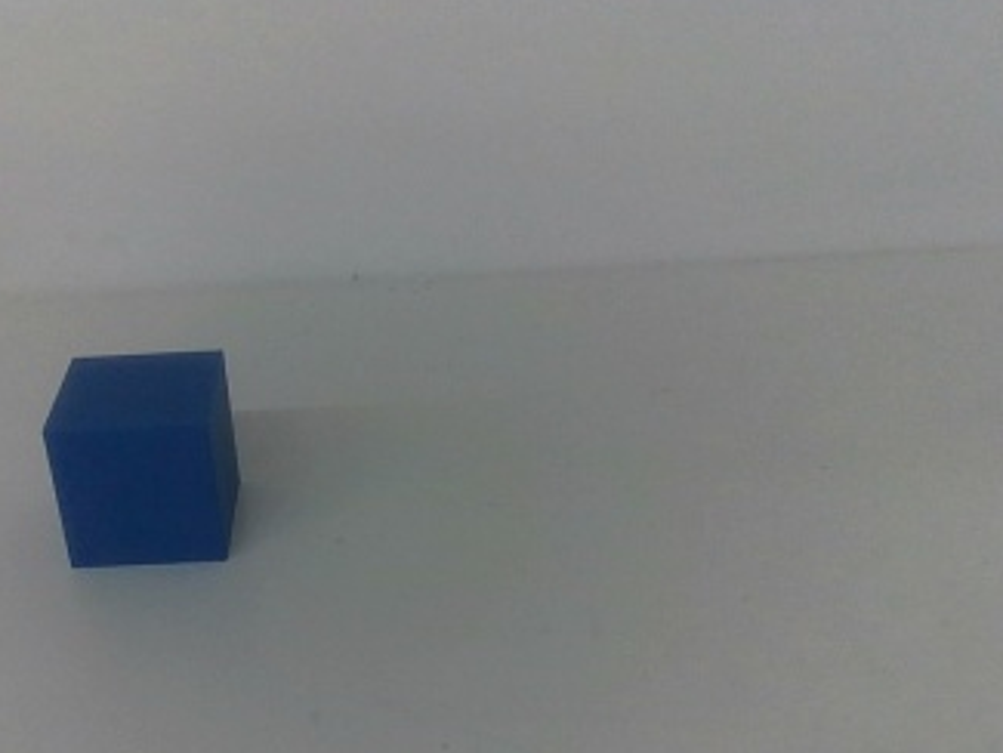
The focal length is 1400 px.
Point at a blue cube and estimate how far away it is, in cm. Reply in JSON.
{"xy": [140, 415], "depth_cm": 41.1}
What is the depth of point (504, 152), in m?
0.585
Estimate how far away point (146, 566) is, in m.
0.438
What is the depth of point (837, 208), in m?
0.594
